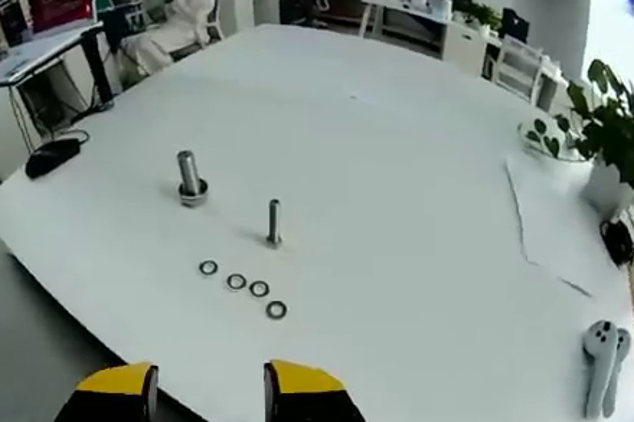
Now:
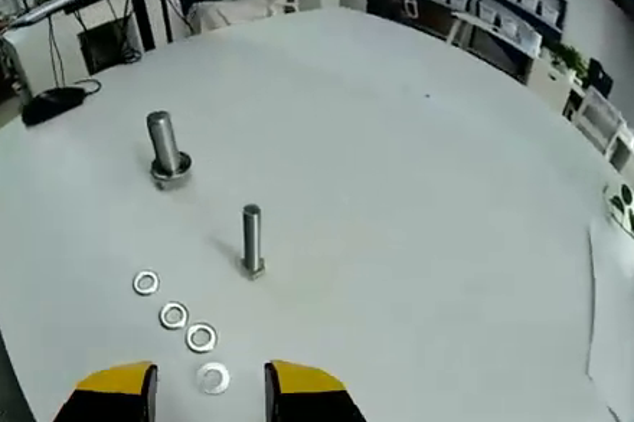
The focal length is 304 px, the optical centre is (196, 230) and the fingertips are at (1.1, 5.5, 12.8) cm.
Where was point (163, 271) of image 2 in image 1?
[217, 257]
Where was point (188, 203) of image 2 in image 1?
[212, 213]
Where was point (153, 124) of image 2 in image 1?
[182, 161]
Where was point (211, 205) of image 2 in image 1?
[230, 210]
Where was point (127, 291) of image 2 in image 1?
[197, 275]
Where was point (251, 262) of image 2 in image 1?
[274, 239]
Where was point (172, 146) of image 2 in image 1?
[194, 175]
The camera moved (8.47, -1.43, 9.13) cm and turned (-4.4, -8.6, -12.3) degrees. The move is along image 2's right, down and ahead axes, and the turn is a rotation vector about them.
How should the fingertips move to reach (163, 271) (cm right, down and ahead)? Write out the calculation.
In image 1: (217, 257)
Lens distortion: small
With the camera's turn undone = (217, 257) rotated by (4.4, 8.6, 12.3) degrees = (259, 243)
Disparity in x = 259 - 163 = 96 px
Pixels from centre = 259 - 196 = 63 px
Depth = (focal length * move right - pixels from centre * move ahead) / disparity = (304 * 8.47 - 63 * 9.13) / 96 = (2574.88 - 575.19) / 96 = 1999.69 / 96 = 20.8 cm
Right of the camera = (x - centre x) * depth / focal length = (163 - 196) * 20.8 / 304 = -2.3 cm
Down from the camera = (y - centre y) * depth / focal length = (271 - 230) * 20.8 / 304 = 2.8 cm
Offset = (right, down, depth) - fingertips = (-2.3, 2.8, 20.8) - (1.1, 5.5, 12.8) = (-3.4, -2.7, 8.0) cm
If I closed now, would that point be between the fingertips? no
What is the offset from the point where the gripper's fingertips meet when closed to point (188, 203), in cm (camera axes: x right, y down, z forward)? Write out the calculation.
In image 1: (212, 213)
Lens distortion: small
With the camera's turn undone = (212, 213) rotated by (4.4, 8.6, 12.3) degrees = (264, 198)
Disparity in x = 264 - 188 = 76 px
Pixels from centre = 264 - 196 = 68 px
Depth = (focal length * move right - pixels from centre * move ahead) / disparity = (304 * 8.47 - 68 * 9.13) / 76 = (2574.88 - 620.84) / 76 = 1954.04 / 76 = 25.7 cm
Right of the camera = (x - centre x) * depth / focal length = (188 - 196) * 25.7 / 304 = -0.7 cm
Down from the camera = (y - centre y) * depth / focal length = (203 - 230) * 25.7 / 304 = -2.3 cm
Offset = (right, down, depth) - fingertips = (-0.7, -2.3, 25.7) - (1.1, 5.5, 12.8) = (-1.8, -7.8, 12.9) cm
If I closed now, would that point be between the fingertips? no
